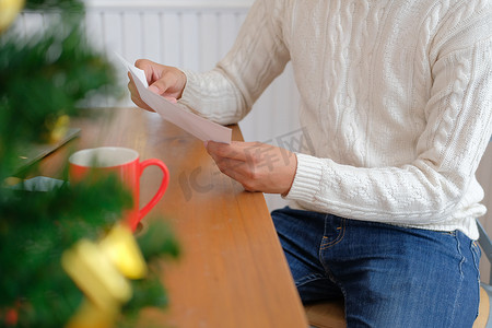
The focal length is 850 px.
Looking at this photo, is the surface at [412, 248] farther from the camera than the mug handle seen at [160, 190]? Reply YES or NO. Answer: YES.
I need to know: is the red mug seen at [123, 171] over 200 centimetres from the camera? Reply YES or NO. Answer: NO.
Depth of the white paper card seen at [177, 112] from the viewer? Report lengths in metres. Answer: 1.107 metres.
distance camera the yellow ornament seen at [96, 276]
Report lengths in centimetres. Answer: 63.4 centimetres.
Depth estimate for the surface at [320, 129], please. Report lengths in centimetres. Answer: 149.1 centimetres.
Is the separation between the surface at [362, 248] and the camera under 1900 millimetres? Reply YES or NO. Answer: YES.
